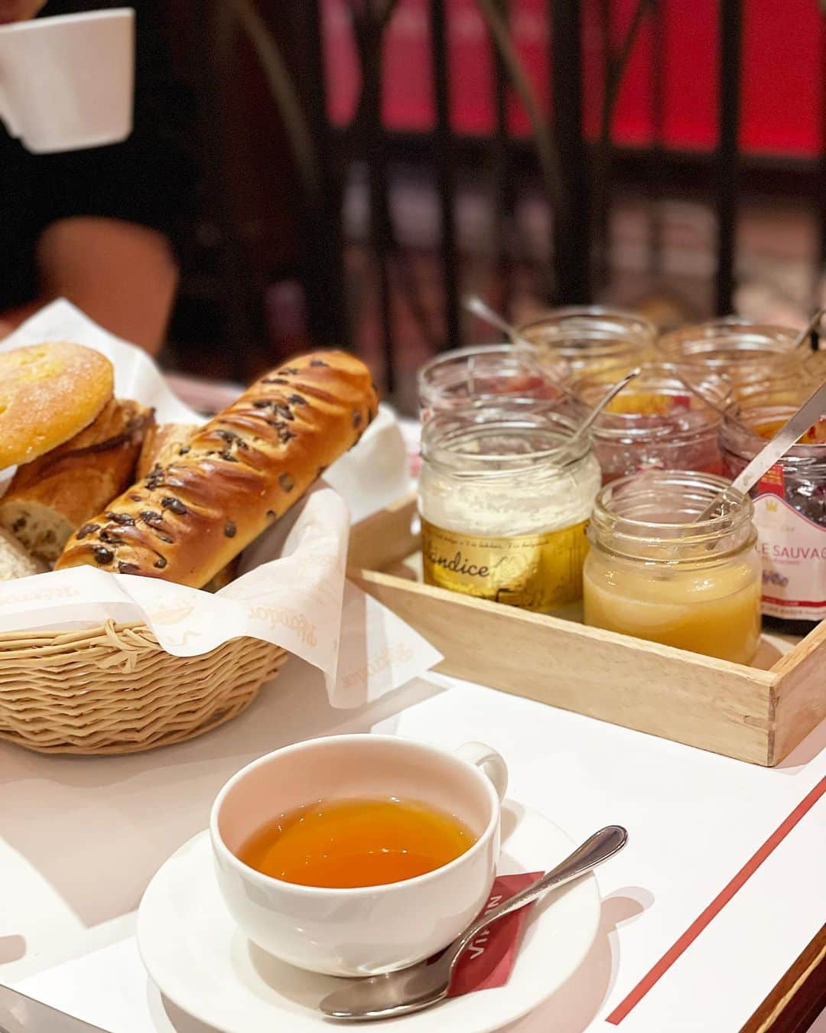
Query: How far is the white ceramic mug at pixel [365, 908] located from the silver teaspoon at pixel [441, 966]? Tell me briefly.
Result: Roughly 4.7 centimeters.
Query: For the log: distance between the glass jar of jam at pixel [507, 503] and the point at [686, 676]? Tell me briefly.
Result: Estimated: 12.8 centimeters.
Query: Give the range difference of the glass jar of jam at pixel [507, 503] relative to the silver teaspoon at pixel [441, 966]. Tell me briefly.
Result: Just about 21.5 centimeters.
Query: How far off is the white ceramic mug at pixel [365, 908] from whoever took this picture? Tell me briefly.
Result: 59.2 centimeters.
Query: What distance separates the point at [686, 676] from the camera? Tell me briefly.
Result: About 75.8 centimeters.
